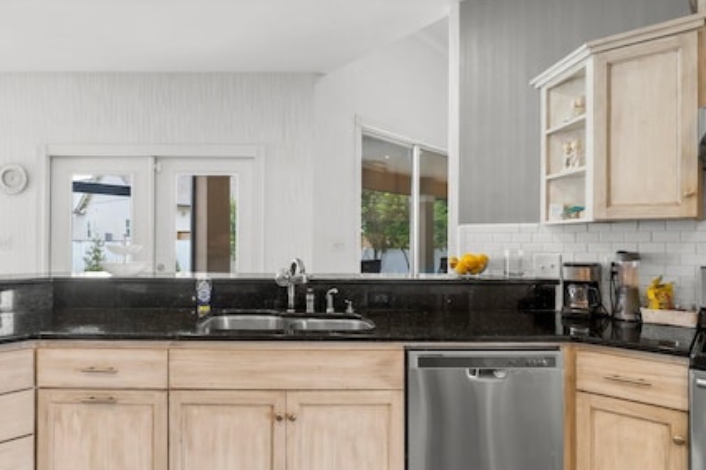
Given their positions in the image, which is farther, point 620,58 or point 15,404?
point 620,58

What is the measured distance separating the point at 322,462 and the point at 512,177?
6.74 ft

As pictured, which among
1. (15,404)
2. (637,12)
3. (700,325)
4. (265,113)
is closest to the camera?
(15,404)

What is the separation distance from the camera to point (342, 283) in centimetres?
279

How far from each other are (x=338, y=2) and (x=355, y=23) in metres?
0.37

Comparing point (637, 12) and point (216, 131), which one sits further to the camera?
point (216, 131)

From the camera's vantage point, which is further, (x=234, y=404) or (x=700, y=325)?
(x=700, y=325)

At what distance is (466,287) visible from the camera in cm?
288

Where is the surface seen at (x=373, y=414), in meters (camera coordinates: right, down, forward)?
(0.07, 0.67, 2.08)

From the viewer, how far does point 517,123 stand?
3.38 metres

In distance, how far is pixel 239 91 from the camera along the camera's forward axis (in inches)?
194

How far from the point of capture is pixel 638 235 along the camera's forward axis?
2.82 meters

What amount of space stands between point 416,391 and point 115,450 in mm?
1144

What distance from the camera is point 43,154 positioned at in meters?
4.74

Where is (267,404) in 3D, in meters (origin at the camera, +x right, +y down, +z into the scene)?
(-0.32, 0.63, 2.02)

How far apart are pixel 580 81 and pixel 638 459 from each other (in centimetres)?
172

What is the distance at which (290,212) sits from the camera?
493 centimetres

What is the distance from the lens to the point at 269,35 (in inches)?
161

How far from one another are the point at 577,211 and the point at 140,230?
12.0 feet

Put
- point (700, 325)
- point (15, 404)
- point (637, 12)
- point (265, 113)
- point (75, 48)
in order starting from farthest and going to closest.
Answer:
point (265, 113) → point (75, 48) → point (637, 12) → point (700, 325) → point (15, 404)

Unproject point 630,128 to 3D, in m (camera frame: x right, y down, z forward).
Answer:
(1.13, -0.44, 2.49)

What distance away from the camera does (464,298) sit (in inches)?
113

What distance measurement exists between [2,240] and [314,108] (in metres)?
3.08
